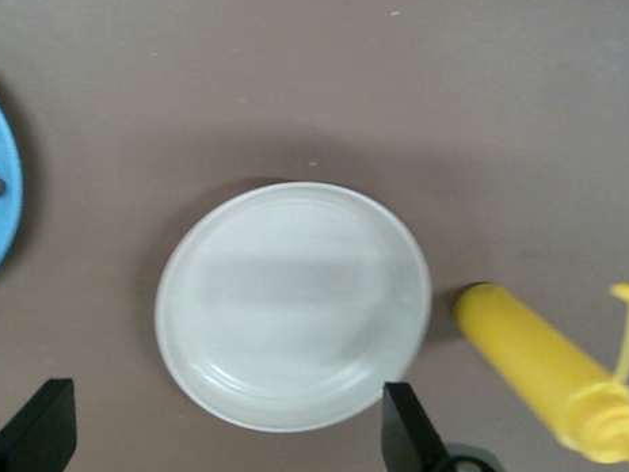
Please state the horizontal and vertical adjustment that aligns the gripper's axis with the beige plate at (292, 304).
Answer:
Right by 3.0 centimetres, down by 4.4 centimetres
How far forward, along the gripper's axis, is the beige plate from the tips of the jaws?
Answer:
23.0 centimetres
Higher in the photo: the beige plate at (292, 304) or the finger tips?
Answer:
The beige plate at (292, 304)
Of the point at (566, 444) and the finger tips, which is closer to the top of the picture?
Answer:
The finger tips
